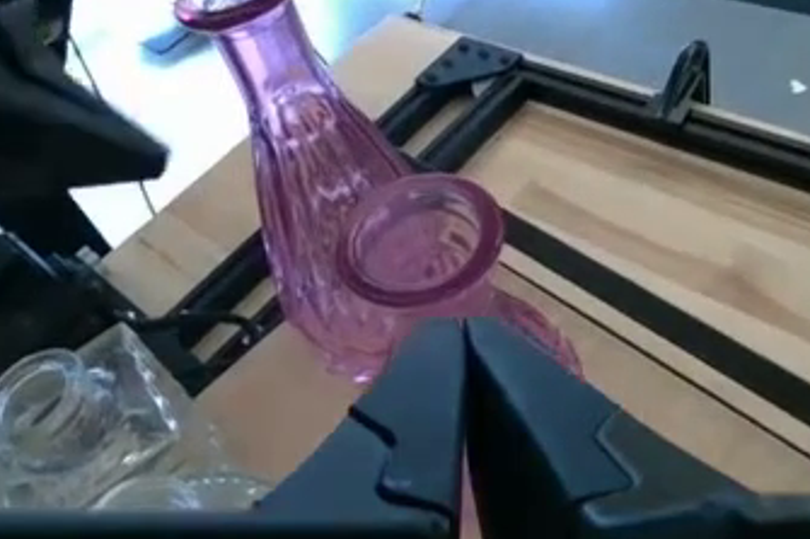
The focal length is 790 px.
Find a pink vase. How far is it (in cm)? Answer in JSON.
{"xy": [327, 160], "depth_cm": 22.7}
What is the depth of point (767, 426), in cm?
23.1
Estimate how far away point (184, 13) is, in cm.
19.7
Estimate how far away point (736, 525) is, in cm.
3.8
